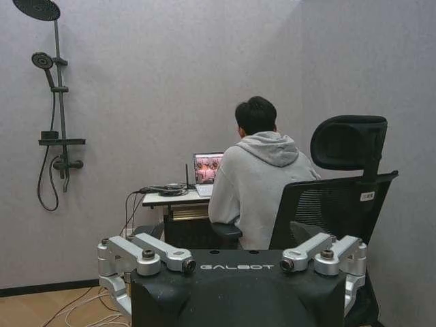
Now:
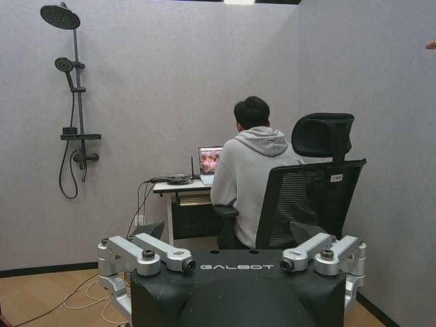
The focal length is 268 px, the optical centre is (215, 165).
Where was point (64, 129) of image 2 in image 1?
[43, 133]
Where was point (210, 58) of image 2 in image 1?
[206, 57]
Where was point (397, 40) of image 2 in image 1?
[424, 32]
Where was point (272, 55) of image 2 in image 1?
[274, 54]
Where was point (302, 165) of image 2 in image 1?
[325, 181]
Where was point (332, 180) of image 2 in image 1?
[362, 198]
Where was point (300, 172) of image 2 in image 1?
[323, 189]
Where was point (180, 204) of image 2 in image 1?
[173, 218]
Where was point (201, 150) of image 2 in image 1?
[196, 157]
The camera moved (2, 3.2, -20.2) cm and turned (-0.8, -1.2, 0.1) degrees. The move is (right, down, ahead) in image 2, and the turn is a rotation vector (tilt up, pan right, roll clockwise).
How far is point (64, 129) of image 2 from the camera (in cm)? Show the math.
In image 1: (43, 133)
Lens distortion: small
Without the rotation = (43, 133) rotated by (0.8, 1.2, -0.1) degrees = (50, 130)
Disparity in x = 50 - 64 = -14 px
Pixels from centre = 50 - 215 = -165 px
Depth = (focal length * move right - pixels from centre * move ahead) / disparity = (268 * 2 - (-165) * (-20.2)) / (-14) = (536 - 3333) / (-14) = -2797 / (-14) = 199.8 cm
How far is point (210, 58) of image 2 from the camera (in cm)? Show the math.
In image 1: (206, 57)
Lens distortion: small
Without the rotation = (206, 57) rotated by (0.8, 1.2, -0.1) degrees = (211, 53)
Disparity in y = 53 - 58 = -5 px, too small to triangulate
Depth by eye: about 223.0 cm
